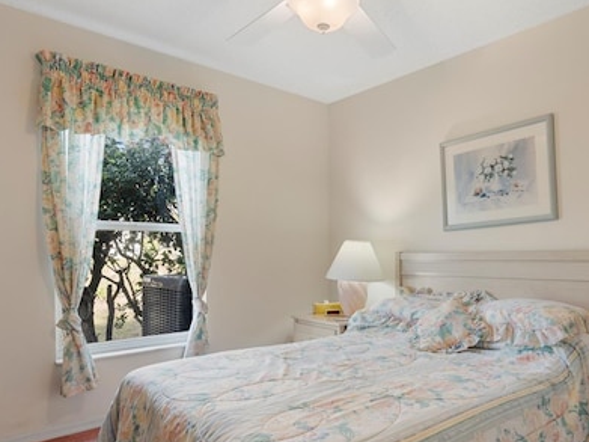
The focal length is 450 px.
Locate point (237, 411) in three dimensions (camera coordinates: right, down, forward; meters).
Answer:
(-0.19, 0.64, 1.49)

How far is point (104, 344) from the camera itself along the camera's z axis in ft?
10.5

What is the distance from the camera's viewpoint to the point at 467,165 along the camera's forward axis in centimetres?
299

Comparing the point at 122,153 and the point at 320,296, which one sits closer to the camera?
the point at 122,153

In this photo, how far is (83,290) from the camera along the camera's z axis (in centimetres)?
307

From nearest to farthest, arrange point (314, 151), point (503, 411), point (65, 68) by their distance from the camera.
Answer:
1. point (503, 411)
2. point (65, 68)
3. point (314, 151)

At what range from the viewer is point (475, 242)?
2946 millimetres

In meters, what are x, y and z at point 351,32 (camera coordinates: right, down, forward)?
(0.30, -0.94, 2.32)

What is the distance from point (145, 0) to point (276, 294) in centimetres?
227

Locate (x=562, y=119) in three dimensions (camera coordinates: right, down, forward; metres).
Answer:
(1.60, -0.60, 2.53)

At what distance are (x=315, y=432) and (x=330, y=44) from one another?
2.60 m

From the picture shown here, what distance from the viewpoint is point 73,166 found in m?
3.03

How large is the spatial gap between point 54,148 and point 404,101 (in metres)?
2.42

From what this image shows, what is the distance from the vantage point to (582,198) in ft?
7.93

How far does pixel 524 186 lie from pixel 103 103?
2.72 m

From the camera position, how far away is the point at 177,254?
11.6 feet

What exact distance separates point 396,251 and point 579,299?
146 cm

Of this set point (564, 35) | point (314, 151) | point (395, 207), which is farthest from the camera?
point (314, 151)

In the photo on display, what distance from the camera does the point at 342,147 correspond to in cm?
417

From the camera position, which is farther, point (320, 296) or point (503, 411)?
point (320, 296)

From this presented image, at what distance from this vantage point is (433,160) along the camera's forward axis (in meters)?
3.29

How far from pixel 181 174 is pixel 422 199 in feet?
5.92

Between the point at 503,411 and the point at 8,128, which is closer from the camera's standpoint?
the point at 503,411
